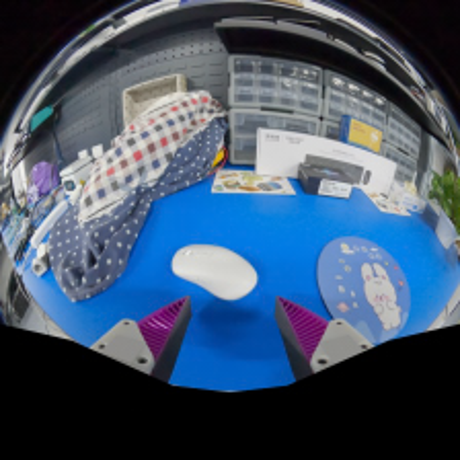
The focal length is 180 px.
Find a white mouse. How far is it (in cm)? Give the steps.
Pixel: (218, 270)
Edges: (205, 288), (226, 248)
Span in the image = √((226 - 205)² + (288 - 248)²) = 45 px
True span ≈ 6.1 cm
Depth = focal length × true span / span in the image = 180 × 6.1 / 45 = 24.4 cm
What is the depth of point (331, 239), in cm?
30.0
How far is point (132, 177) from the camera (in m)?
0.337
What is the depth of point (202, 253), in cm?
24.4
